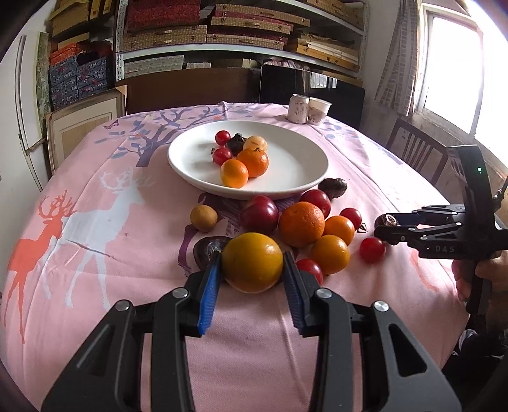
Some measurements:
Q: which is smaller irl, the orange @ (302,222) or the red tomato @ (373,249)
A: the red tomato
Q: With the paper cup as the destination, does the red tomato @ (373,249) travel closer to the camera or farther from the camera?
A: farther
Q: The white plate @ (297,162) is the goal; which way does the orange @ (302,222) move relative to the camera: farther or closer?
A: farther
